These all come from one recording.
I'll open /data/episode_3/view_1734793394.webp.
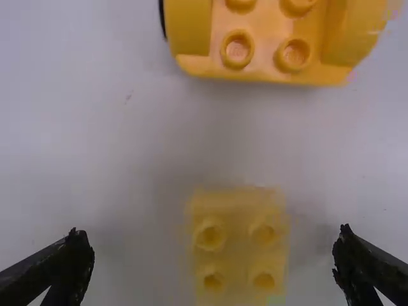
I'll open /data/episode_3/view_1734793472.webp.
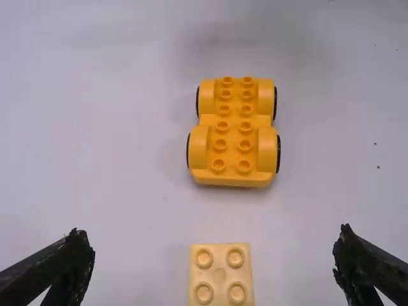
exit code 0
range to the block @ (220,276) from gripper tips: 1.4 inches
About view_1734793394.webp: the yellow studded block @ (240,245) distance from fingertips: 0.6 inches
